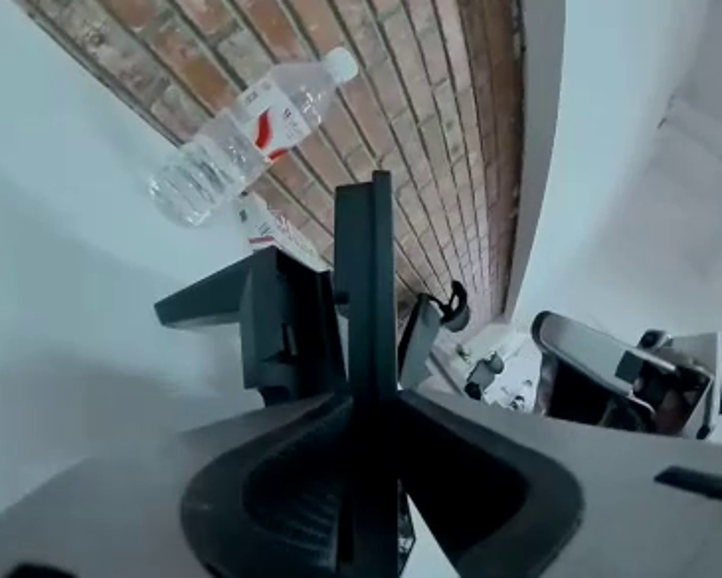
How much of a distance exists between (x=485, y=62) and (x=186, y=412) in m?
0.77

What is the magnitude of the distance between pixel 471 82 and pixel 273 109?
21.80 inches

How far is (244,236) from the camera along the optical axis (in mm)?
393

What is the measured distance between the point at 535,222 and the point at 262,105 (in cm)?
114.0

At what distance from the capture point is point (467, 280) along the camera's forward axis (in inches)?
58.67

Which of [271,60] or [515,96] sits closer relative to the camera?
[271,60]

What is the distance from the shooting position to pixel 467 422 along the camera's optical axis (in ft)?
0.26

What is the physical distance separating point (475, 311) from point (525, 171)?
4.678 ft

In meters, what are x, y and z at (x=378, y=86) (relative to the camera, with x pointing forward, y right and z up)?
(0.455, 0.031, 0.358)

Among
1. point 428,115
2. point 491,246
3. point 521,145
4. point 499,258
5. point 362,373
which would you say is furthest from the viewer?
point 499,258

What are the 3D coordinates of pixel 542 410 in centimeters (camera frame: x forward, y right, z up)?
(21.0, 14.1, -9.9)

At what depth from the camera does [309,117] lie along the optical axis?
0.24m

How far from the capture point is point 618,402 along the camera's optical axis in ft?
0.59

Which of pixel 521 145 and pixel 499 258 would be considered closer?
pixel 521 145

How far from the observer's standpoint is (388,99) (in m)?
0.49

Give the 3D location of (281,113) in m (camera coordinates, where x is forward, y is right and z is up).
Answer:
(0.220, -0.068, 0.145)

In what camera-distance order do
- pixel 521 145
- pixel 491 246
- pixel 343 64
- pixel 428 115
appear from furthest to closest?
pixel 491 246 → pixel 521 145 → pixel 428 115 → pixel 343 64

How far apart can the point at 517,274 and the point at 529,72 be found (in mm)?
1288

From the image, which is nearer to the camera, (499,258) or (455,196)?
(455,196)

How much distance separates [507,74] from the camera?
22.40 inches

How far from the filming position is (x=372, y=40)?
15.07 inches

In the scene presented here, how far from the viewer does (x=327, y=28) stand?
1.106 feet

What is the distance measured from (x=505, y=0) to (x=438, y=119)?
0.992 ft
